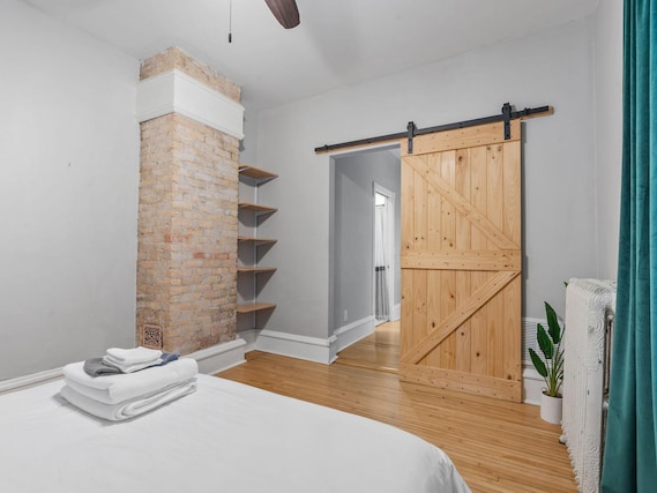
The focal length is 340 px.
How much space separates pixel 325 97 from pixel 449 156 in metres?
1.64

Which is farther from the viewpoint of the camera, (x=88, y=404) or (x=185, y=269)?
(x=185, y=269)

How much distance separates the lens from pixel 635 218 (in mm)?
1092

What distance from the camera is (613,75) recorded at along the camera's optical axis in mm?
2169

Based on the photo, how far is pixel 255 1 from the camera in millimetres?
2454

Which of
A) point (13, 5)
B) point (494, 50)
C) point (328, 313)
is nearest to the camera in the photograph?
point (13, 5)

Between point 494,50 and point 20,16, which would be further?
point 494,50

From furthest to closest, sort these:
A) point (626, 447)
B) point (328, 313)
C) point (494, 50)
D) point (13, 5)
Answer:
point (328, 313) → point (494, 50) → point (13, 5) → point (626, 447)

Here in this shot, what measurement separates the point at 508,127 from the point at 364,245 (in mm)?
2569

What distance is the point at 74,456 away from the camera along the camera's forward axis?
0.92m

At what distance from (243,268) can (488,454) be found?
282 cm

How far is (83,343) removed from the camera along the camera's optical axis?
2727 mm

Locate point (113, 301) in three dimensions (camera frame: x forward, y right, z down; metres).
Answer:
(2.94, -1.91, 0.49)

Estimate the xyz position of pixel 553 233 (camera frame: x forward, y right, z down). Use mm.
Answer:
(2779, 1818, -102)

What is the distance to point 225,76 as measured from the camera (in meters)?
3.51

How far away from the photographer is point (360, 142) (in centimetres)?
359

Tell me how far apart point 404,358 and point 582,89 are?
106 inches

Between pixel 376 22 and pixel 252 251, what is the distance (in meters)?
2.75

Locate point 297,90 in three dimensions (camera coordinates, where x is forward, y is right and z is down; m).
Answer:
(3.82, -0.36, -1.77)

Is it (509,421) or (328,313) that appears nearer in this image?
(509,421)

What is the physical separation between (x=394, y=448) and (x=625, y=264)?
1.01 meters

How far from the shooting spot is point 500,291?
288 centimetres

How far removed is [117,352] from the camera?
135 centimetres
